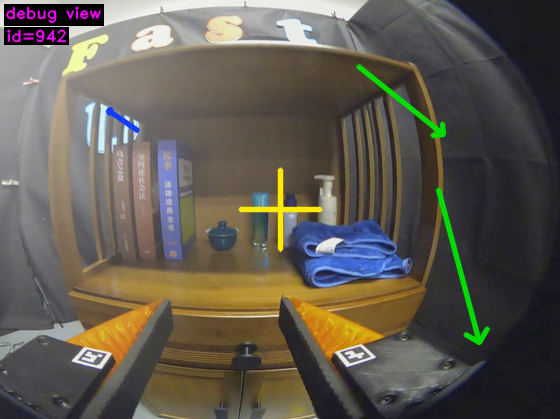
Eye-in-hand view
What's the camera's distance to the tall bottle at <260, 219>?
50.3 cm, roughly.
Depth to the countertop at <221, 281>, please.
Somewhere near 32.6 cm.
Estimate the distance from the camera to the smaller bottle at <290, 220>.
Looks like 52.9 cm.
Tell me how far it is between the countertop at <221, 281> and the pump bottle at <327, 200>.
I get 33.0 cm.
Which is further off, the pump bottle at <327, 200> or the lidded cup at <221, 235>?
The pump bottle is farther.
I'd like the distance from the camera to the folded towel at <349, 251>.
Roughly 32.1 cm from the viewpoint.
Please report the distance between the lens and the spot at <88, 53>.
Its depth is about 71.8 cm.
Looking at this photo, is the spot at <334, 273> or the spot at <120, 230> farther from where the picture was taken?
It would be the spot at <120, 230>.
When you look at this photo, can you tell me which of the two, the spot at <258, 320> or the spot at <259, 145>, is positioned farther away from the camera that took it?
The spot at <259, 145> is further away.
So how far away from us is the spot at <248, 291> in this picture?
29.8 cm.
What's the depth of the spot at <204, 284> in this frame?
Somewhere near 31.1 cm.
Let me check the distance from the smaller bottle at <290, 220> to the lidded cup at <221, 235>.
About 15.9 cm apart.
